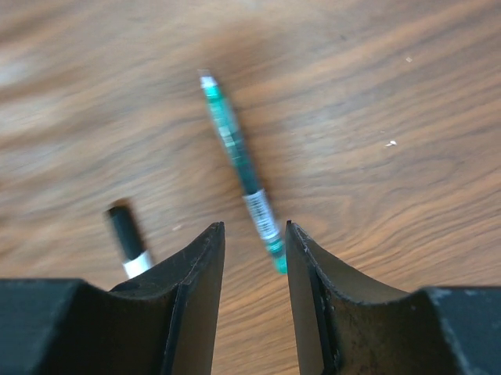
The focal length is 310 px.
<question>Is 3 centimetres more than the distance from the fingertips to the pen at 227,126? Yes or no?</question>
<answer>No</answer>
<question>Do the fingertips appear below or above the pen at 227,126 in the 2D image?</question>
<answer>Below</answer>
